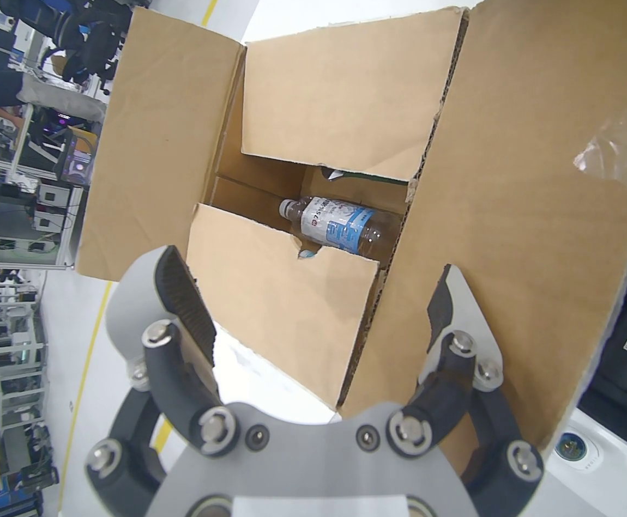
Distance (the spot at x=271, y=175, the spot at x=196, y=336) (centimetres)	31.7
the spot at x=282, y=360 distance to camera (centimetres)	23.2
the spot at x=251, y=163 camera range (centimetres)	34.0
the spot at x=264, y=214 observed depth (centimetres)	39.2
